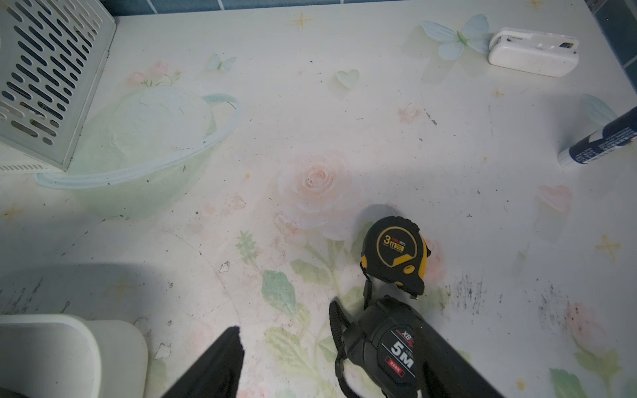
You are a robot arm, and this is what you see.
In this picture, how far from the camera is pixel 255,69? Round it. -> Roughly 34 centimetres from the viewpoint.
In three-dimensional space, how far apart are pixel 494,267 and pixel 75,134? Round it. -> It comes to 55 centimetres.
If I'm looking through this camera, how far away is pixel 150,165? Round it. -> Roughly 29 centimetres from the viewpoint.
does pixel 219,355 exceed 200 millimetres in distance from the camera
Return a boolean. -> false
